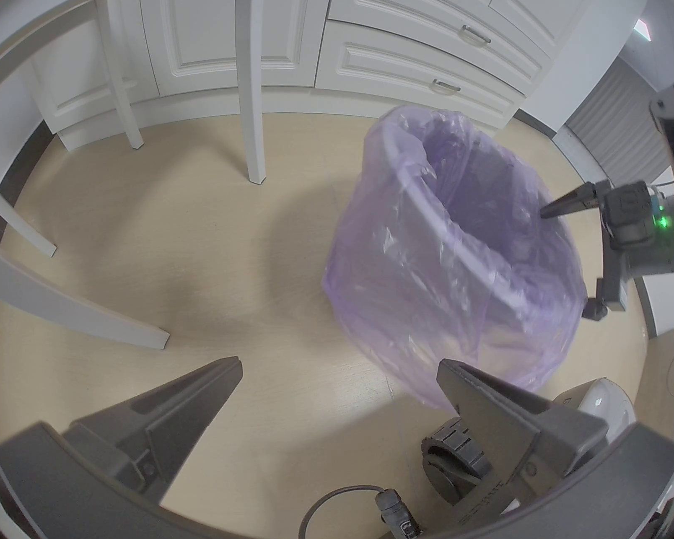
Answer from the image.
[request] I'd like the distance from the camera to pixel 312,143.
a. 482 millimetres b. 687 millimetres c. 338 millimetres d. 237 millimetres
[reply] a
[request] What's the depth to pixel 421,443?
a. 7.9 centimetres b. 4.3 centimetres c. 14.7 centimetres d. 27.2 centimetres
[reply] d
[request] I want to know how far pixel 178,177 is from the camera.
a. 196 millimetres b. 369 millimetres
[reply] b
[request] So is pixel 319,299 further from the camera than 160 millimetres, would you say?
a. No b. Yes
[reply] b
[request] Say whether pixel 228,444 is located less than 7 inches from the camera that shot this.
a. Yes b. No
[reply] b
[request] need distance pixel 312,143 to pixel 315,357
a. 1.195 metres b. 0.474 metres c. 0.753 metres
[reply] b
